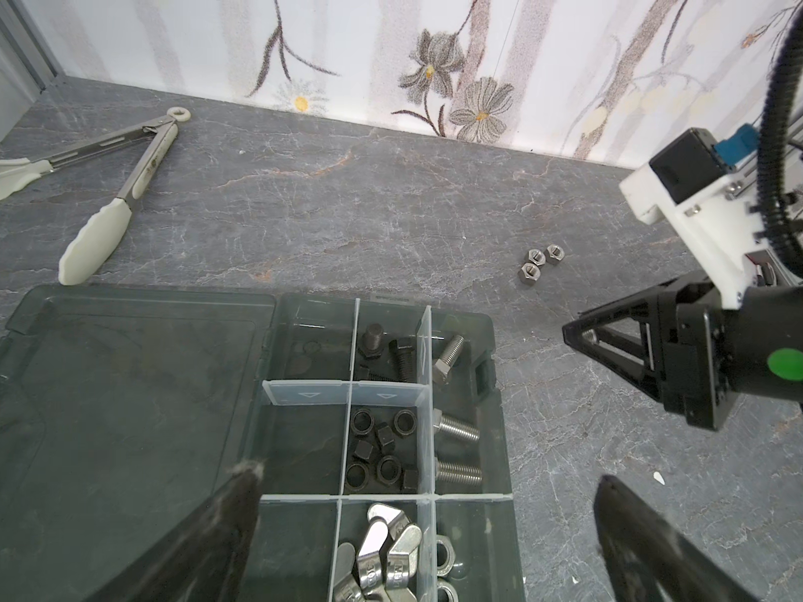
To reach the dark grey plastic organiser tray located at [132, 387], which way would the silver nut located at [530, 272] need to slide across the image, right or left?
left
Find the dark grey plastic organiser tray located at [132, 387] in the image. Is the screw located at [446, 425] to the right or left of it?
right
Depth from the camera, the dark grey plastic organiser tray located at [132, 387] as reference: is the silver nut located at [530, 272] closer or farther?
farther
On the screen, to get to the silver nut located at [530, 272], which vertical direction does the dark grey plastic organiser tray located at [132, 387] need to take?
up
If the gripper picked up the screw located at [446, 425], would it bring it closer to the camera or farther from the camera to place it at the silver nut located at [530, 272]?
farther
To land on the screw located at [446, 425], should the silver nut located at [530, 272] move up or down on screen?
down
